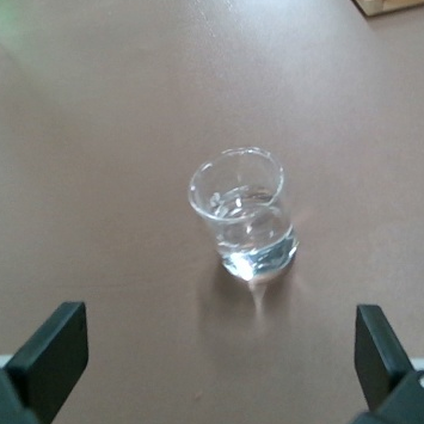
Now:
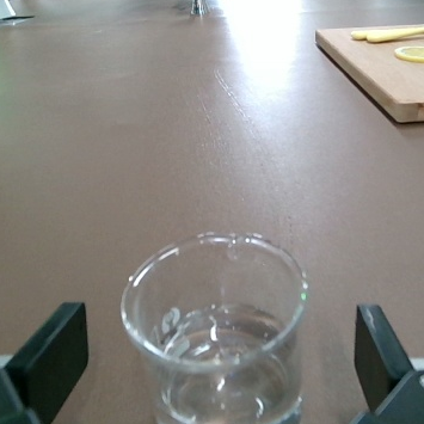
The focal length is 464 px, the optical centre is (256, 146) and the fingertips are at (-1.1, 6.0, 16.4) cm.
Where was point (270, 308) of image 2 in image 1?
[265, 184]
